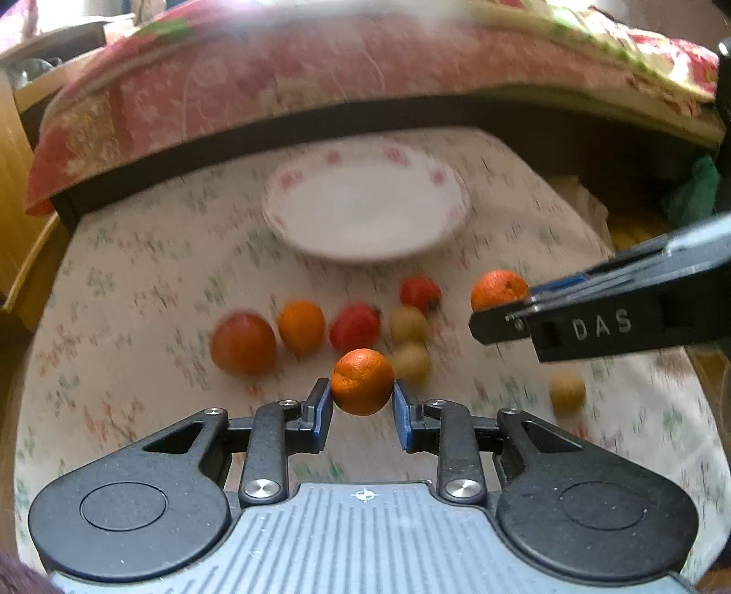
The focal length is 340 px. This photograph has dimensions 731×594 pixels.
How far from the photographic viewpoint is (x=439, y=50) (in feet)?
1.126

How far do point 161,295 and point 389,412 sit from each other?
20.9 centimetres

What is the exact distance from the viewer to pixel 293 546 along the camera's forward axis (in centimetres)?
4.6

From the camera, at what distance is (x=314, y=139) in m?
0.392

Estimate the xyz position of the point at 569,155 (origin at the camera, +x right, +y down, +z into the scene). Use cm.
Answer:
(38.6, -28.8, 51.2)

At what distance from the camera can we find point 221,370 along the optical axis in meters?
0.200

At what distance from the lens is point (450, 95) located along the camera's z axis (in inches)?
15.23

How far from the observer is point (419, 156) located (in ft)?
1.064

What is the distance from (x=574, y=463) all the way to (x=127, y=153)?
0.477m

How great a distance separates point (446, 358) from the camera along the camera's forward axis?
224mm

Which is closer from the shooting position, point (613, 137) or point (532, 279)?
point (532, 279)

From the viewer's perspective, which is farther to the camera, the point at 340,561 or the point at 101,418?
the point at 101,418

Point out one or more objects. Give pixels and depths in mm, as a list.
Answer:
- bed (274,92): 333 mm

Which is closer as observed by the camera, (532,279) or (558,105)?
(532,279)

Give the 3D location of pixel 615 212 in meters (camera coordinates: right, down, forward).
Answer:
(0.738, -0.283, 0.777)

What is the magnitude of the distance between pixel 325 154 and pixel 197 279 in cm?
18.5

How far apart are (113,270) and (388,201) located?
28.4 centimetres

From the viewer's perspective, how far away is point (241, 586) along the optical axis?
0.118ft
